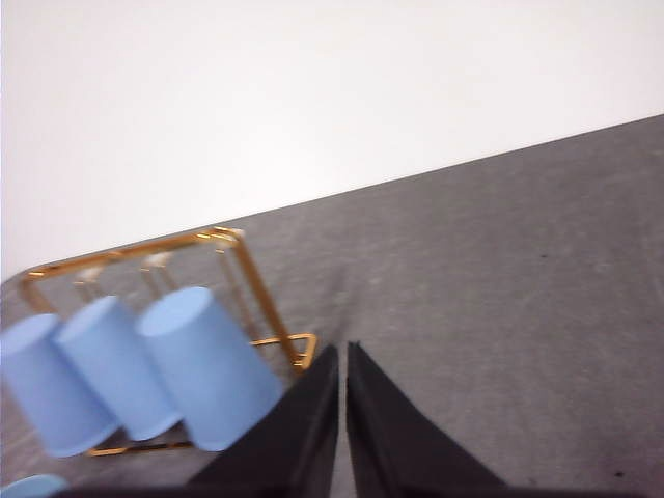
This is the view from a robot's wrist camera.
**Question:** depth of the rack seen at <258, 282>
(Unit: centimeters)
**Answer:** 40.5 centimeters

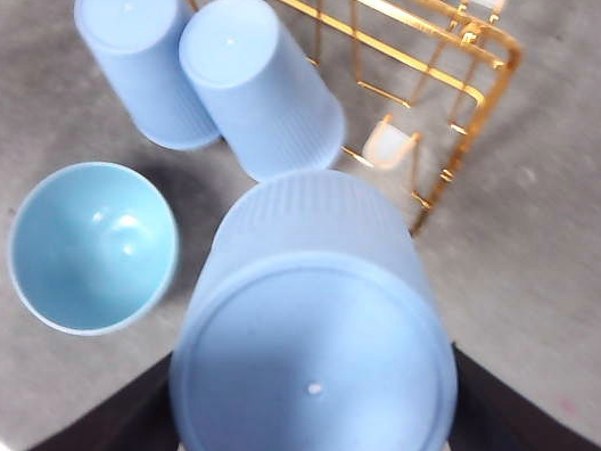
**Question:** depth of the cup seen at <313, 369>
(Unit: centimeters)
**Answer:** 9.9 centimeters

